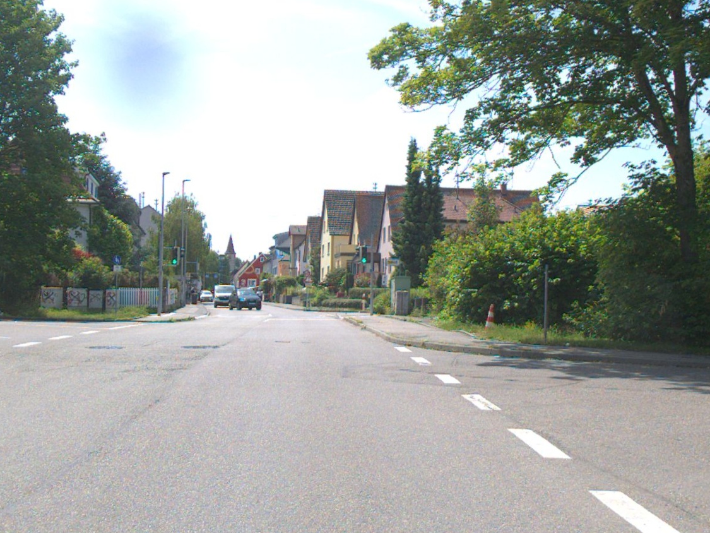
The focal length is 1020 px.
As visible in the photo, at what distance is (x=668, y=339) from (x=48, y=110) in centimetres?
2890

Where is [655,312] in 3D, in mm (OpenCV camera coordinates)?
(6136, 904, 20982)

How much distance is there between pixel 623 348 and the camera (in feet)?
69.5

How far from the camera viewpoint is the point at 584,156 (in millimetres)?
25016

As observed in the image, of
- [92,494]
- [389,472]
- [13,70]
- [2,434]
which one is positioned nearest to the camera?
[92,494]

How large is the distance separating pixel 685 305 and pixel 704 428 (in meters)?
10.4

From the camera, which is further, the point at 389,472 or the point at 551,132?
the point at 551,132

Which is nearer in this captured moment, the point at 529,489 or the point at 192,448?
the point at 529,489

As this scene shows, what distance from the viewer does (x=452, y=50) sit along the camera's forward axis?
22.1 meters

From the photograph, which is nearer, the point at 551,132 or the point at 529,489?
the point at 529,489

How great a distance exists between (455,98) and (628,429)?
1423cm

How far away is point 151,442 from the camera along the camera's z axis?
30.3 feet

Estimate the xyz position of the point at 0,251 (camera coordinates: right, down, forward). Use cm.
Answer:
(-1422, -58, 4061)

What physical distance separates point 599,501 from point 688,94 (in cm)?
1667

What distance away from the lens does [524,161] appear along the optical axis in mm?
25734

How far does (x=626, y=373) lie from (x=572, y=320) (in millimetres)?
9896

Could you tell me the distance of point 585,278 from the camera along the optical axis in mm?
28363

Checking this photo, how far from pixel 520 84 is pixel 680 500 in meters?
15.0

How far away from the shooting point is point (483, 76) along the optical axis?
2360cm

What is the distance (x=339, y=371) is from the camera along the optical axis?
16.8 m

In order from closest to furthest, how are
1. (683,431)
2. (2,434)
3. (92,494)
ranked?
1. (92,494)
2. (2,434)
3. (683,431)

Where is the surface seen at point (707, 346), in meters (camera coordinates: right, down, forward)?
(7.13, 1.54, 20.82)

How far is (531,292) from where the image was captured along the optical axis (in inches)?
1130
